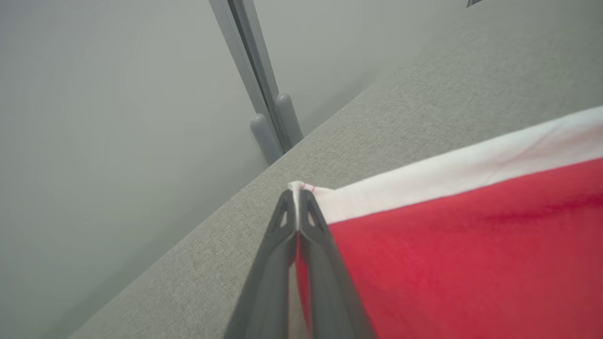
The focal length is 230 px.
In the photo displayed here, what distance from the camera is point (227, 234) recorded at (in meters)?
0.179

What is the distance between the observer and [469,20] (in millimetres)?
331

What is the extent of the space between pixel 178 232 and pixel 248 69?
0.342 metres

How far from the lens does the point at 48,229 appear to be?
29.7cm

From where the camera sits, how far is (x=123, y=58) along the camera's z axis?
277 mm

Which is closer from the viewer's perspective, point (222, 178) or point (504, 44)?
point (504, 44)

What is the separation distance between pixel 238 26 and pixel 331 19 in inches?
8.56

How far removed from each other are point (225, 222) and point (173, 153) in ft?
0.820

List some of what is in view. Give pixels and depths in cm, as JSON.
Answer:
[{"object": "grey metal post", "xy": [264, 108], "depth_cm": 48.4}]

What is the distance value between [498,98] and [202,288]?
28.2cm

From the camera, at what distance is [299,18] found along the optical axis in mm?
434

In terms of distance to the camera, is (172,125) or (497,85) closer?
(497,85)

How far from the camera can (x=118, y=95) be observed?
0.955 feet

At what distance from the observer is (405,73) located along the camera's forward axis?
0.891ft

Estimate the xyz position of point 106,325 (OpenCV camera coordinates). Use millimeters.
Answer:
(-137, 114, 154)

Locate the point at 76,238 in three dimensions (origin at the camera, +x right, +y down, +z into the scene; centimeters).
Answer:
(-33.4, 10.9, 32.8)

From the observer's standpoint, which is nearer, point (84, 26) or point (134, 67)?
point (84, 26)

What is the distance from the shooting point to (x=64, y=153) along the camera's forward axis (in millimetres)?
276
